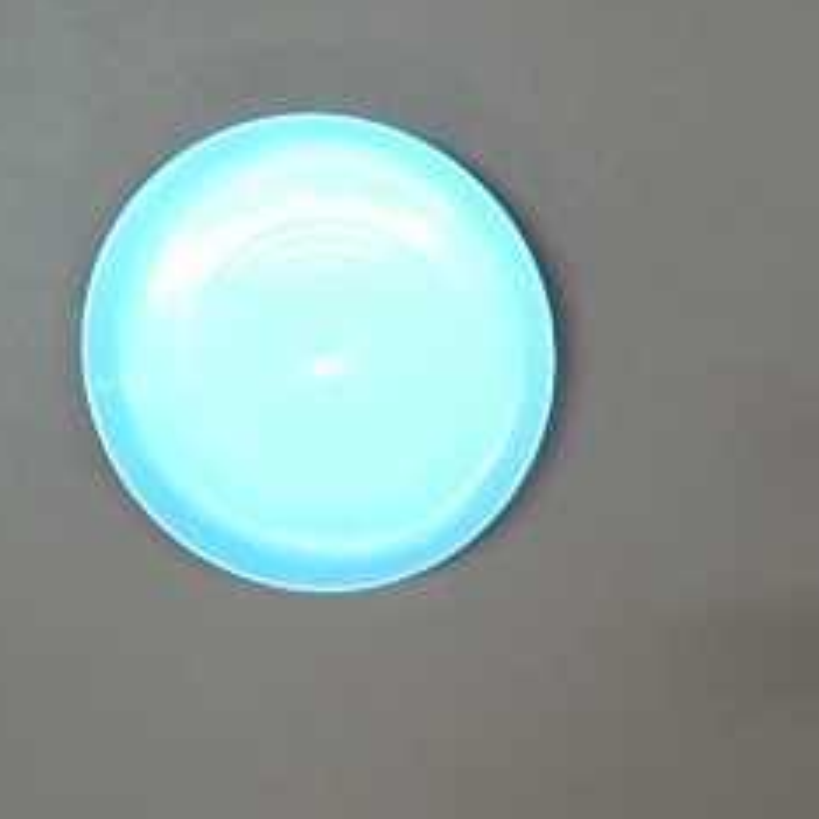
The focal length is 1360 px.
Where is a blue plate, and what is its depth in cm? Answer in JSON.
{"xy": [320, 334], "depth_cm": 54.2}
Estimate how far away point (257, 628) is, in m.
0.57
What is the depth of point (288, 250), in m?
0.54
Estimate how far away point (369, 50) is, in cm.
52.8
